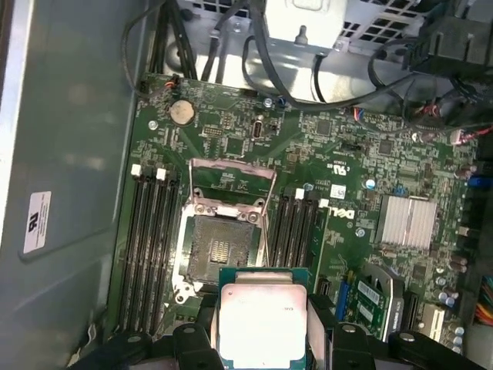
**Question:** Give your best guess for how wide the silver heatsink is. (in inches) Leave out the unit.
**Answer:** 1.8

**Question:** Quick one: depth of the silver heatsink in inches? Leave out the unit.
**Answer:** 10.4

